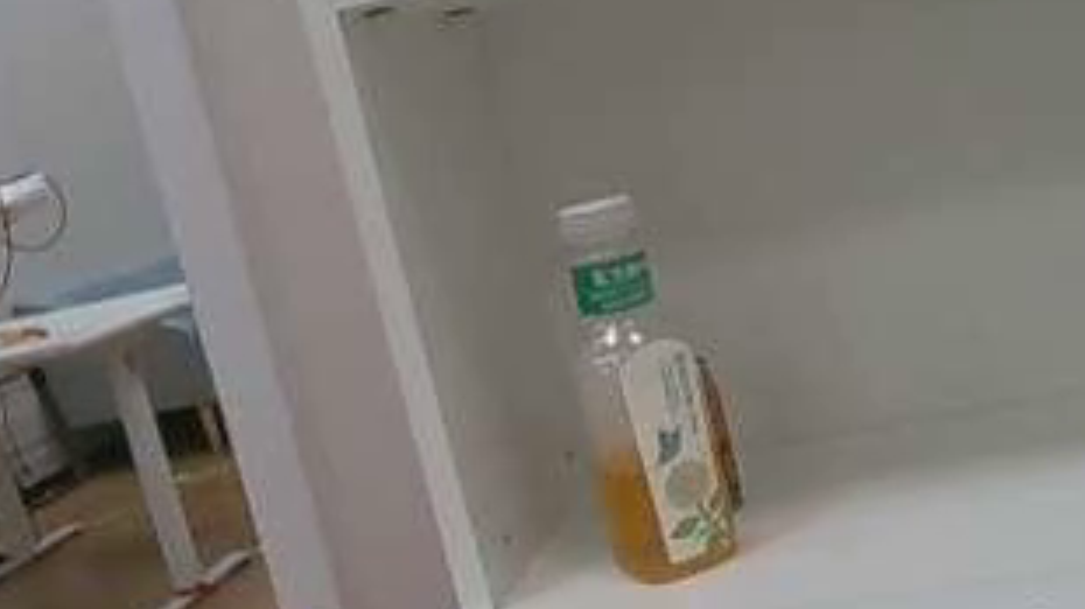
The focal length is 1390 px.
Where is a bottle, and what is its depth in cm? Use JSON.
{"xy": [645, 390], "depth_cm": 69.5}
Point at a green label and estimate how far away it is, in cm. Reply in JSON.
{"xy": [607, 285], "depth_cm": 69.7}
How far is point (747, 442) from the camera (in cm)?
91.8
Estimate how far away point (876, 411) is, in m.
0.900
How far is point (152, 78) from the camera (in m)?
0.931
